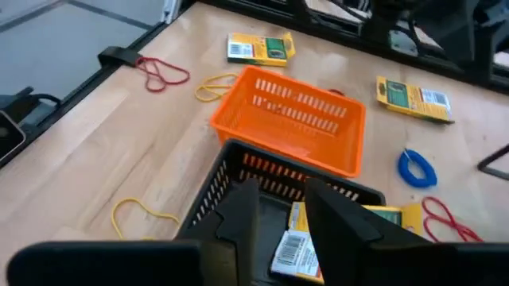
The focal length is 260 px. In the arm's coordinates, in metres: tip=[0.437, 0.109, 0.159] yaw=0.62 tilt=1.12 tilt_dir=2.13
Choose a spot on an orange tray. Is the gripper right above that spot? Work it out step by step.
Orange tray: pixel (290, 128)
Spot straight below the gripper: (243, 285)
Gap right in the image ≈ 0.054 m
Gap up in the image ≈ 0.188 m
Image right, in the arm's axes = (cos(yaw), sin(yaw)) = (cos(0.62), sin(0.62)) = (0.814, 0.581)
Image up, in the arm's axes = (-sin(yaw), cos(yaw)) = (-0.581, 0.814)
Move = gap right · image right + gap up · image up = 0.054 · (0.814, 0.581) + 0.188 · (-0.581, 0.814) = (-0.065, 0.184) m
New position = tip + move = (0.437, 0.109) + (-0.065, 0.184) = (0.372, 0.293) m
Distance to move = √((-0.065)² + 0.184²) = 0.195 m
Lined up (within 0.02 m)? 0.195 ≥ 0.02, so no
